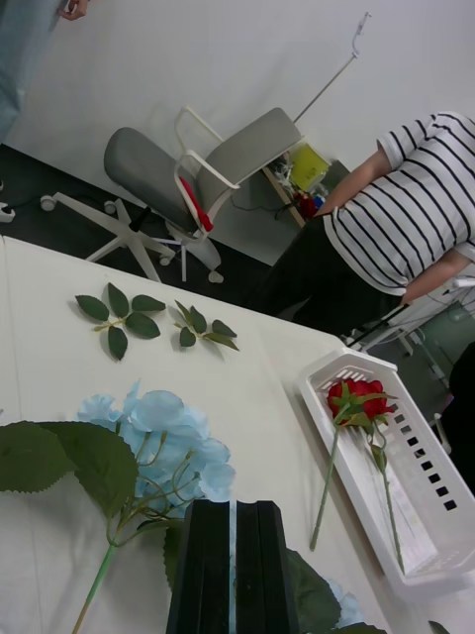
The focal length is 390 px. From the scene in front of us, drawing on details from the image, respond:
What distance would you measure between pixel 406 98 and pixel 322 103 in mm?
576

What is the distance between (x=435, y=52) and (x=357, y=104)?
0.477m

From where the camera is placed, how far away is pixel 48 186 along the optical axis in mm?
1820

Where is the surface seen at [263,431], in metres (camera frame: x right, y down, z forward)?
(0.041, 0.167, 0.567)

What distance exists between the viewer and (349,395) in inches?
27.67

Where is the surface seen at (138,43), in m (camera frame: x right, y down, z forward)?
(-0.409, -1.155, 1.615)

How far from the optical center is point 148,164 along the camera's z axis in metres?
1.579

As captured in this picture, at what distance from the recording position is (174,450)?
324 mm

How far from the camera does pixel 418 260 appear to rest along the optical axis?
1164mm

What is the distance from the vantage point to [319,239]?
129.2 cm

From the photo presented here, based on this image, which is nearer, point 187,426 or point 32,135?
point 187,426

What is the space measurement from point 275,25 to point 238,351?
1.780 m

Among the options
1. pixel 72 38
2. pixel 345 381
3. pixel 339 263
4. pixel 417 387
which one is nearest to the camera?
pixel 345 381

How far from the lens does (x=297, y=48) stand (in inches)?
73.13

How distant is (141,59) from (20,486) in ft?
6.220

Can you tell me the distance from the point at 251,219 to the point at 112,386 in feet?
8.067

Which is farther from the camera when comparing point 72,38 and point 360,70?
point 360,70

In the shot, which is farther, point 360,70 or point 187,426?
point 360,70

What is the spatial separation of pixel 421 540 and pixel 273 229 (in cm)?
245.9

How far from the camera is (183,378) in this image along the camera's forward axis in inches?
20.20

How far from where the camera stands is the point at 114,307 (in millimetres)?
495

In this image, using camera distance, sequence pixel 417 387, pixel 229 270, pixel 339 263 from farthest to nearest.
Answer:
pixel 417 387, pixel 229 270, pixel 339 263

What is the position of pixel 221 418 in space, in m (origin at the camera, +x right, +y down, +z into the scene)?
(-0.019, 0.135, 0.518)
